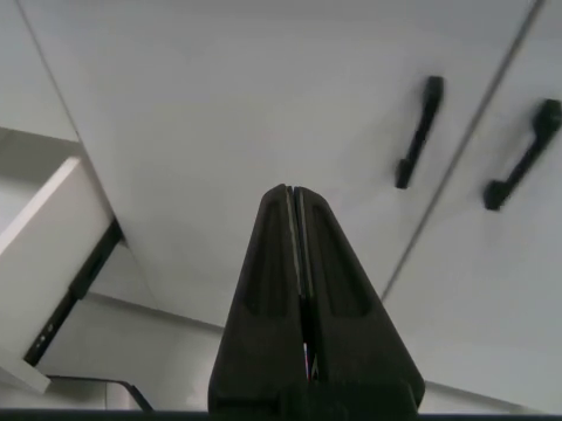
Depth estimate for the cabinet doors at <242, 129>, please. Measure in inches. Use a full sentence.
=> Looking through the camera, the cabinet doors at <242, 129> is about 14.5 in away.
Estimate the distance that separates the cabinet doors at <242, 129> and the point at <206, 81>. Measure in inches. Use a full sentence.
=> Measured in 3D, the distance from the cabinet doors at <242, 129> to the point at <206, 81> is 2.3 in.
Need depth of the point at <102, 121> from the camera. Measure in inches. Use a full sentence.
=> The camera is separated from the point at <102, 121> by 15.7 in.
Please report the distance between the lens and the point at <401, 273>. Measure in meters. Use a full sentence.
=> From where the picture was taken, the point at <401, 273> is about 0.497 m away.
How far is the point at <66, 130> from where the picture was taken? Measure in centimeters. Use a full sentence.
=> The camera sees the point at <66, 130> at a depth of 42.3 cm.
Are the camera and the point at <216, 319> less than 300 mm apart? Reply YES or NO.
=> NO.
